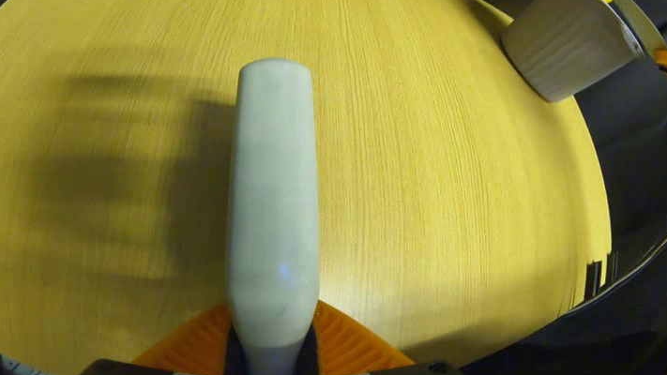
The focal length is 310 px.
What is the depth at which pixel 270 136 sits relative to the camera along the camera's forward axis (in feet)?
0.40

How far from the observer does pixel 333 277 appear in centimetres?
20.4

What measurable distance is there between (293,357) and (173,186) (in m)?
0.14

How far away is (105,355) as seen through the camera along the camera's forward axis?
0.406 ft

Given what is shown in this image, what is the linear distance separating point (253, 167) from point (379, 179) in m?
0.14

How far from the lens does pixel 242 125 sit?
0.12 metres

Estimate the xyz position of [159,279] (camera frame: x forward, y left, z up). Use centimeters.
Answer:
(15.5, 10.4, -6.8)

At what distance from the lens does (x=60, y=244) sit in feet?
0.43

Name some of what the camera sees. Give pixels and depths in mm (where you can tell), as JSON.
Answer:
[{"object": "white broom", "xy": [273, 198], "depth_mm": 116}, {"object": "white ribbed garbage bin", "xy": [565, 43]}, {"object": "wooden table", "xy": [63, 57], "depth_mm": 153}]

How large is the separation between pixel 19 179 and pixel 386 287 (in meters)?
0.29

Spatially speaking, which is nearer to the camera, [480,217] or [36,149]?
[36,149]

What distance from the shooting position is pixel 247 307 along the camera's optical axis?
0.337ft

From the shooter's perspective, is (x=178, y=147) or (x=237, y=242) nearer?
(x=237, y=242)

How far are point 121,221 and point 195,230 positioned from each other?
0.164 feet

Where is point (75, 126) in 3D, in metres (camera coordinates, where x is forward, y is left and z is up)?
(0.152, 0.182, 0.048)

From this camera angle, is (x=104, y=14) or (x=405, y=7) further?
(x=405, y=7)

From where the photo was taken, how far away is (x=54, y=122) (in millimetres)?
144

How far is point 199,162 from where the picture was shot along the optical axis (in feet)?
0.61
